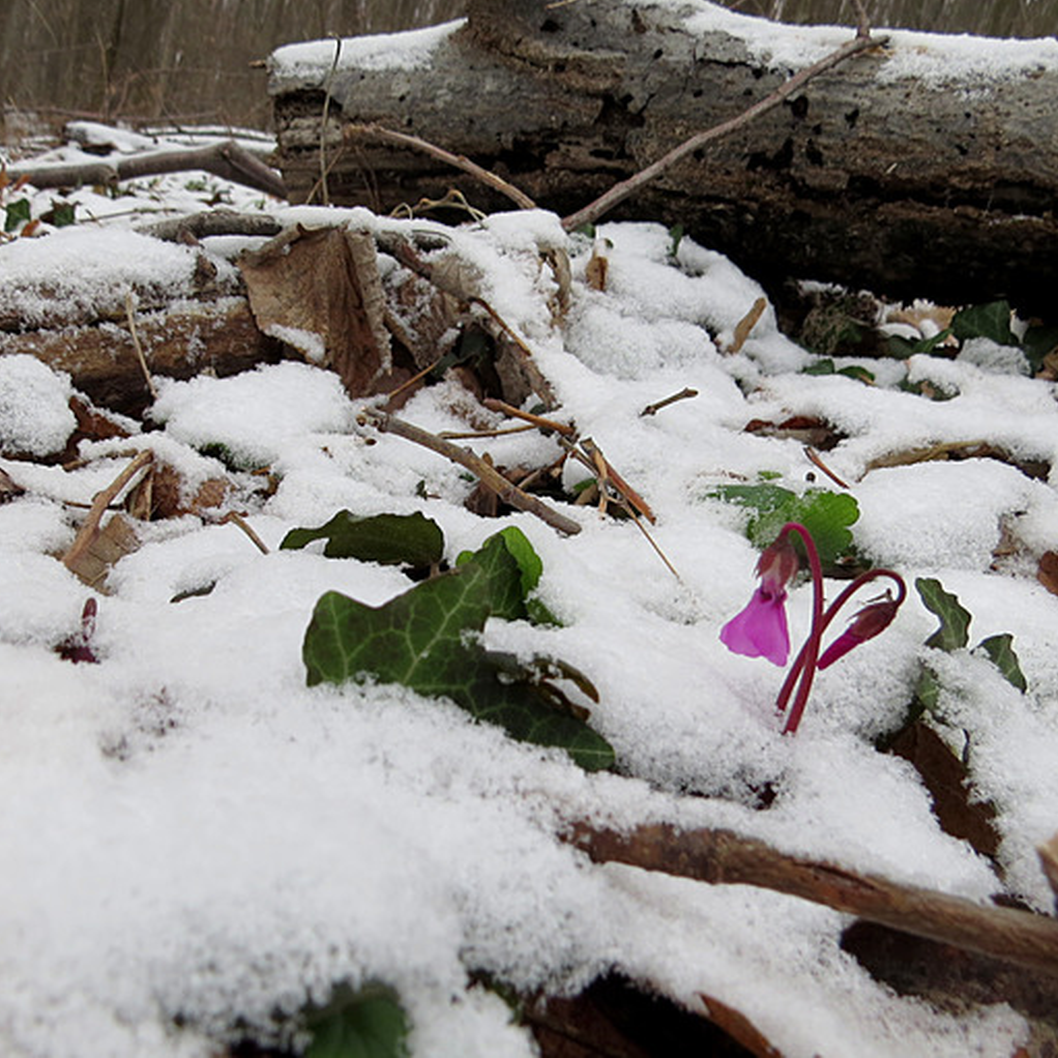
Let me know the depth of the green leaf at (x=450, y=649). [mm] Use a full sentence.
Answer:
Measured from the camera, the green leaf at (x=450, y=649) is 227 mm away.
Could you work out the distance between the dead leaf at (x=324, y=303) and the green leaf at (x=450, y=649)? [mm] Use a full sentence.
Answer:
The Euclidean distance from the dead leaf at (x=324, y=303) to the green leaf at (x=450, y=649) measures 283 mm.
Looking from the camera, how much further away is the dead leaf at (x=324, y=303) than the fallen branch at (x=978, y=924)? [mm] Use a full sentence.
Answer:
The dead leaf at (x=324, y=303) is farther from the camera than the fallen branch at (x=978, y=924) by 300 mm.
The spot at (x=92, y=893) closer than the spot at (x=733, y=170)? Write 1 for yes and 0 for no.
Answer:
1
What's the camera's distance to the spot at (x=955, y=756)? [mm] Answer in a sentence.
Answer:
The distance between the camera and the spot at (x=955, y=756) comes out to 256 mm.
How much is the distance from the fallen branch at (x=978, y=924) to the spot at (x=92, y=893)? [mm] Use a full sentence.
Answer:
The direct distance between the fallen branch at (x=978, y=924) and the spot at (x=92, y=893) works out to 144 mm.
does the spot at (x=520, y=179) sit further than 500 mm away from the lens
Write 1 for yes and 0 for no.
Answer:
1
